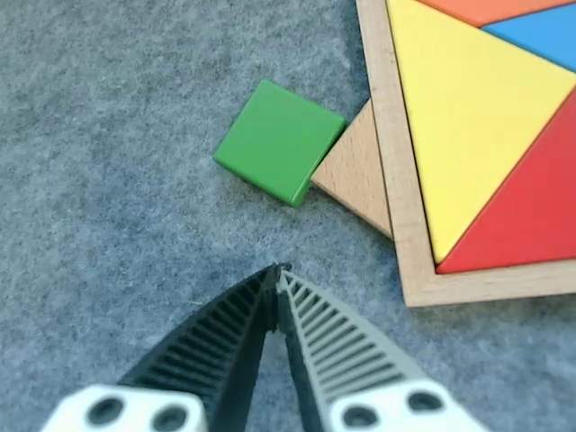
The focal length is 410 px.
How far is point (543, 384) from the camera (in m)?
0.121
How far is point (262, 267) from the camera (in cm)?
15.0
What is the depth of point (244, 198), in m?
0.157
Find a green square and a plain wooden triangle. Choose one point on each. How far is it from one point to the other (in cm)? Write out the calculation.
Green square: at (279, 139), depth ≈ 14.5 cm
Plain wooden triangle: at (355, 171), depth ≈ 13.8 cm
Offset across the image ≈ 2.9 cm
Depth offset = 14.5 - 13.8 = 0.7 cm
Total distance = √(offset across the image² + depth offset²) = √(2.9² + 0.7²) = 3.0 cm
